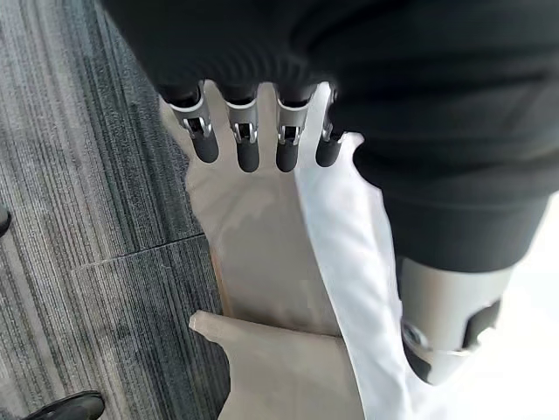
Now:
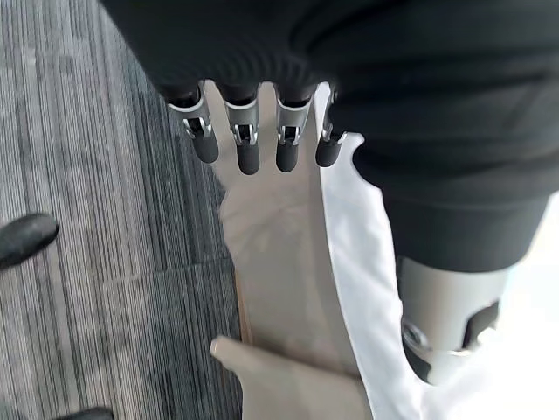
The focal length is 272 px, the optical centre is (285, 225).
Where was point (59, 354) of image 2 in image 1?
[34, 346]
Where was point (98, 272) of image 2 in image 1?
[63, 259]
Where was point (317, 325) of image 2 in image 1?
[297, 292]
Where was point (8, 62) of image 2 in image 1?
out of view
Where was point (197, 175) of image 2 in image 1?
[162, 147]
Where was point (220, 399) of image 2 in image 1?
[210, 370]
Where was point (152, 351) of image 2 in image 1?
[135, 331]
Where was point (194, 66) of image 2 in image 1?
on the gripper
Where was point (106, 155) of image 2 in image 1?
[53, 130]
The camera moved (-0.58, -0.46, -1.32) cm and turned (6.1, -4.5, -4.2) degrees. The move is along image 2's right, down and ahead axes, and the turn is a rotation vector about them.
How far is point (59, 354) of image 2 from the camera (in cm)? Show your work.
Match in image 1: (34, 346)
Lens distortion: small
Without the rotation = (34, 346) rotated by (-6.1, 4.5, 4.2) degrees = (51, 355)
Disparity in x = 51 - 59 = -8 px, too small to triangulate
Depth by eye ≈ 58.7 cm
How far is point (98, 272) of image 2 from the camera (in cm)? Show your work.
Match in image 1: (63, 259)
Lens distortion: small
Without the rotation = (63, 259) rotated by (-6.1, 4.5, 4.2) degrees = (91, 271)
Disparity in x = 91 - 98 = -7 px, too small to triangulate
Depth by eye ≈ 63.6 cm
